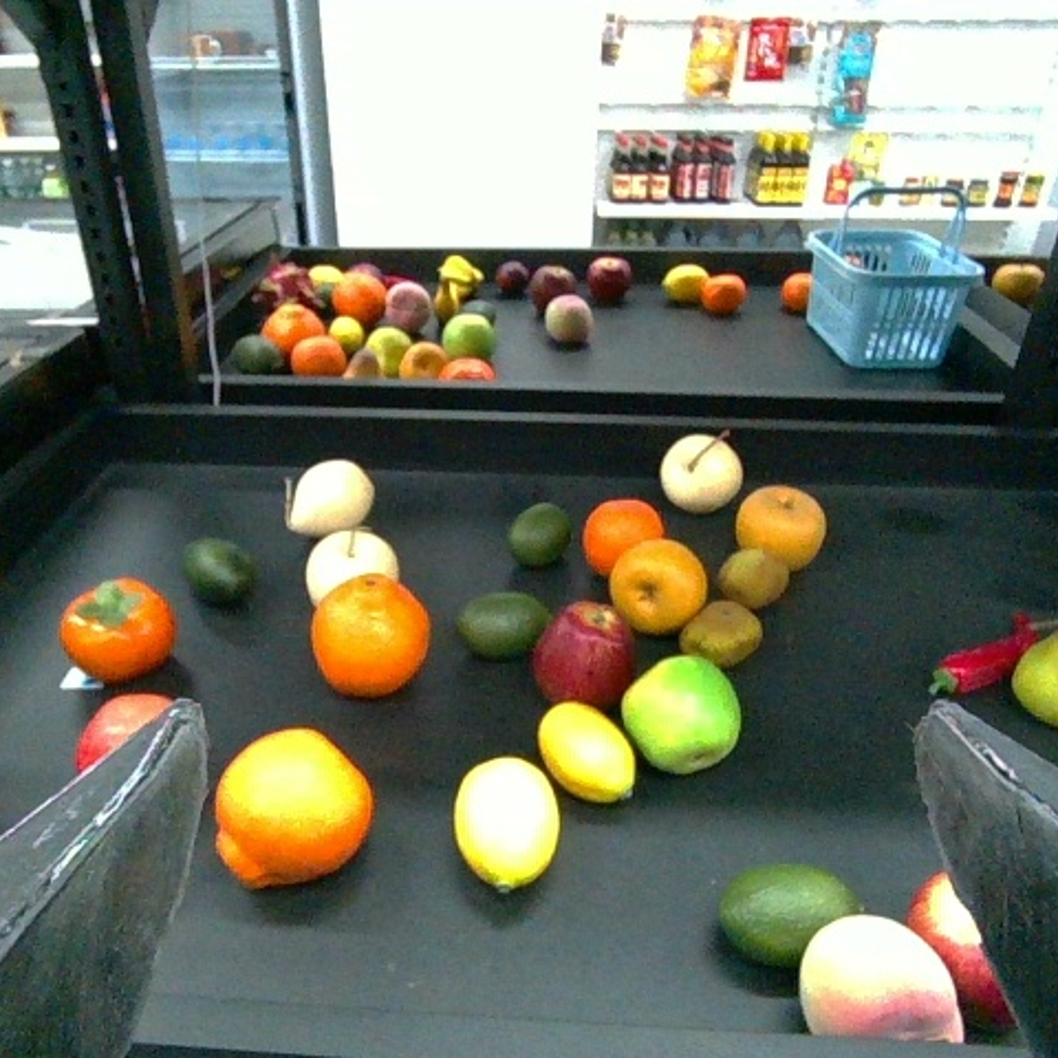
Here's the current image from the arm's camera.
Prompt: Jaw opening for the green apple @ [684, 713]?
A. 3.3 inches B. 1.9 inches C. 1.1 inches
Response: A.

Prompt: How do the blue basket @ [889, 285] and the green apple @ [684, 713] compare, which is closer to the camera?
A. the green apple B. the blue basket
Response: A.

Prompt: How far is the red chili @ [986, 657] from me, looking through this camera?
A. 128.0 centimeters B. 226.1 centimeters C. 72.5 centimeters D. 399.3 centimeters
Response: C.

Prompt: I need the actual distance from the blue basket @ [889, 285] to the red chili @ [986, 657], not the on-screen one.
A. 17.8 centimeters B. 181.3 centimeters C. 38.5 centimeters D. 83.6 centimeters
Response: D.

